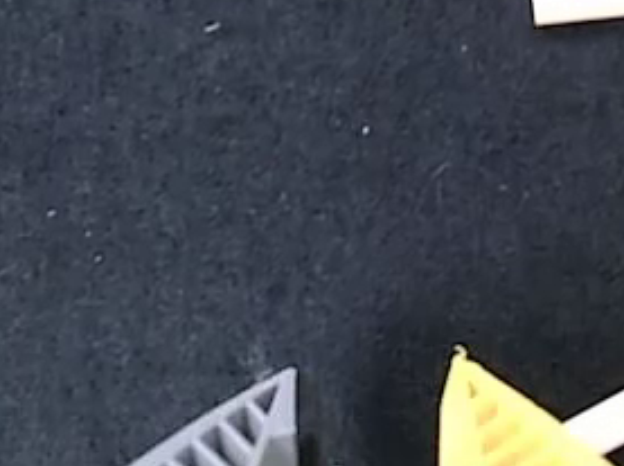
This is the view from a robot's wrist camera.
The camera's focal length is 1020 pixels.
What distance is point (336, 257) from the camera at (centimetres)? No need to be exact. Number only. 13
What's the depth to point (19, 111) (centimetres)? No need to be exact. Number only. 14
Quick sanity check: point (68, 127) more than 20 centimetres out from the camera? nope
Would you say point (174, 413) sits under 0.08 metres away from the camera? nope
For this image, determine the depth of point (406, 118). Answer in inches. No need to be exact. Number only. 5
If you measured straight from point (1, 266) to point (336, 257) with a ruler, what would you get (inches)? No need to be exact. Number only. 2
